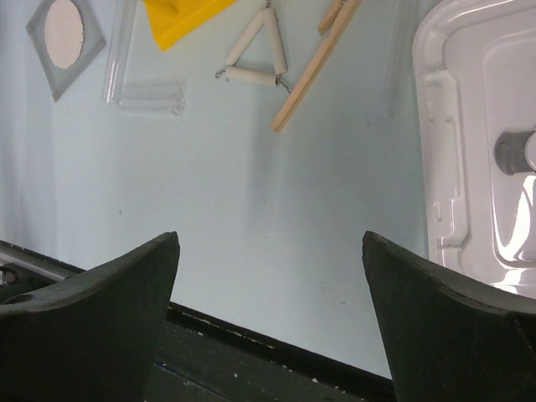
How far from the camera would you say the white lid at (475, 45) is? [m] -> 0.22 meters.
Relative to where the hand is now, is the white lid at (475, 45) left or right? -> Right.
